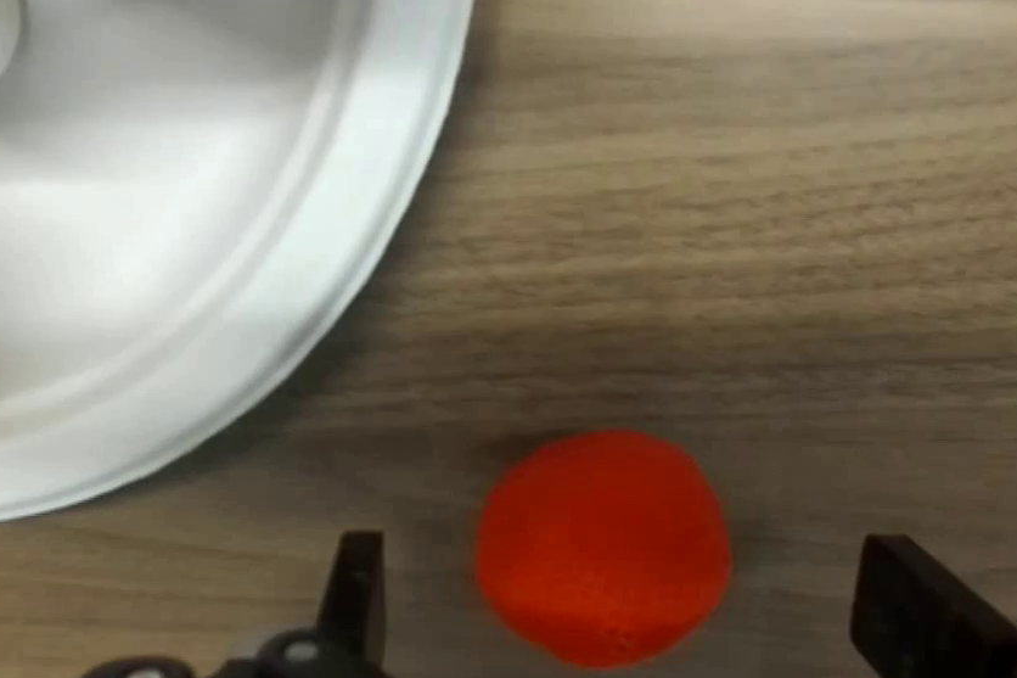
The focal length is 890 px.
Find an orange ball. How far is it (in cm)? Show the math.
Position in the image: (605, 545)
Endpoints: (500, 617), (705, 480)
Apparent size = sqrt((705 - 500)^2 + (617 - 480)^2) = 247 px
Real size: about 4.3 cm
Distance = focal length * real size / apparent size = 890 * 4.3 / 247 = 15.5 cm
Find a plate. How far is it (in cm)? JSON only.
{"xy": [159, 230], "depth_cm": 16.6}
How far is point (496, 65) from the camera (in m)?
0.160
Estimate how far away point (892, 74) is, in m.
0.161
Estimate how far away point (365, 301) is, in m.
0.174
